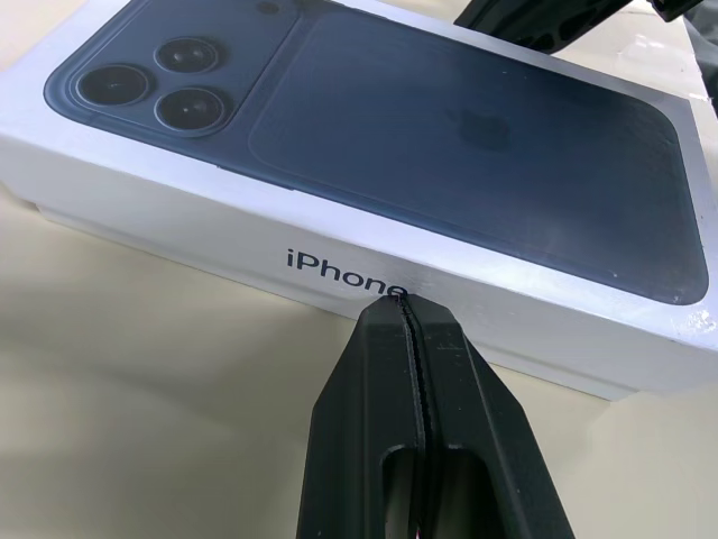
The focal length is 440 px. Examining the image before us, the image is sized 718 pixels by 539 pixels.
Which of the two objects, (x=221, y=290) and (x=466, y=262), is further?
(x=221, y=290)

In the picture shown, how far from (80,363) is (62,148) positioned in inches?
1.93

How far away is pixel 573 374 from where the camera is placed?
0.115 metres

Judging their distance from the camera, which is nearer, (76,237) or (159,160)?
(159,160)

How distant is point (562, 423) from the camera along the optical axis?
0.118m

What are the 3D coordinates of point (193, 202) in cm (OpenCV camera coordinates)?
(-3.3, -1.4, 8.8)

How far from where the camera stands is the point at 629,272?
93mm

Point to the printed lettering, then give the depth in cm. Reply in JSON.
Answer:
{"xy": [342, 271], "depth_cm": 9.4}

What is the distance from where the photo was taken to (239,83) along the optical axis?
10.3 centimetres

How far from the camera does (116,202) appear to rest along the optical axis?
9.7 centimetres

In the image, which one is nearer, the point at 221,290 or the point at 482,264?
the point at 482,264

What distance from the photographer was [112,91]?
95mm

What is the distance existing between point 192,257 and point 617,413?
124 mm

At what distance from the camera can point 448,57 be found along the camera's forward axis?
0.127 meters

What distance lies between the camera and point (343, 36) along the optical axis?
0.119 metres

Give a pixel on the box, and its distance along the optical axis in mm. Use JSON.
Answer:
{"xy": [589, 385], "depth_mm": 119}

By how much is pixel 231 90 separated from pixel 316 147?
0.026 metres

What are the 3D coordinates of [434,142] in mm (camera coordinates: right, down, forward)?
(18, -31, 104)

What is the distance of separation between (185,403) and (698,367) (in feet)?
0.368
